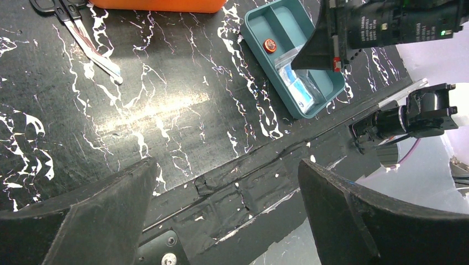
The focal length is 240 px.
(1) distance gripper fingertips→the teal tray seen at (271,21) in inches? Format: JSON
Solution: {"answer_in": 15.3}
